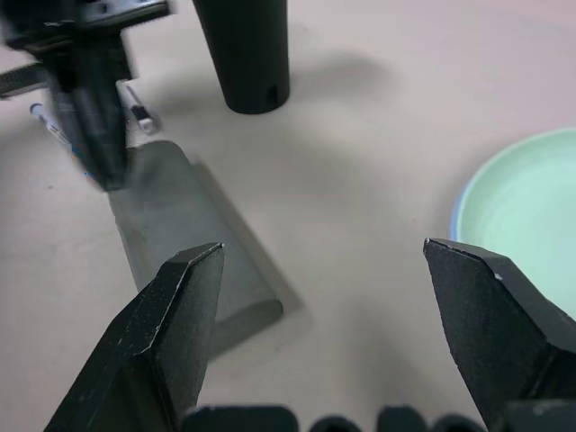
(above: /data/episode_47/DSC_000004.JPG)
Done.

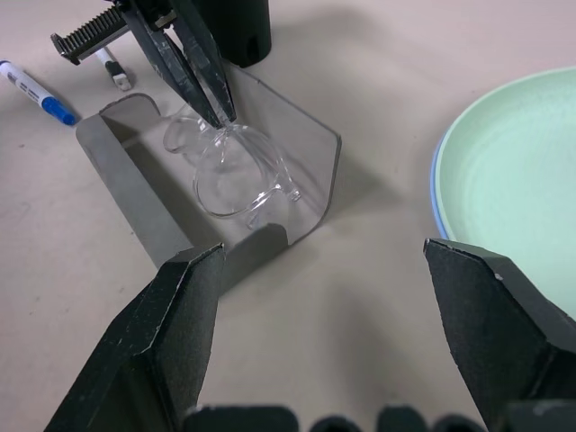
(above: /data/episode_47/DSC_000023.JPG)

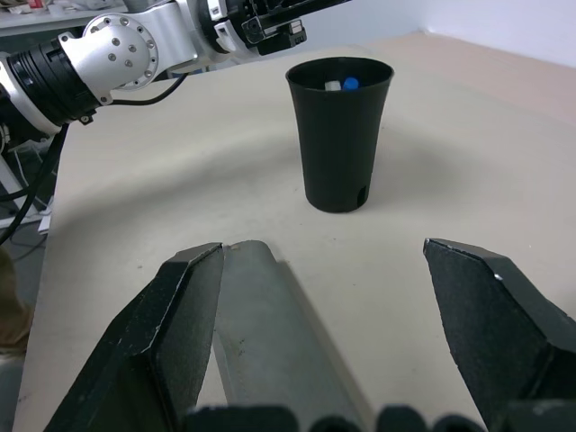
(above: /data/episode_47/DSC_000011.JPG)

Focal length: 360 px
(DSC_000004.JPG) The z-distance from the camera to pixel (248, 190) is 24.1 centimeters.
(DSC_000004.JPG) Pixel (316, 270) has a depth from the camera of 19.6 centimeters.
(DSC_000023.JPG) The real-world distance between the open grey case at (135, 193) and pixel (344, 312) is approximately 12.2 centimeters.
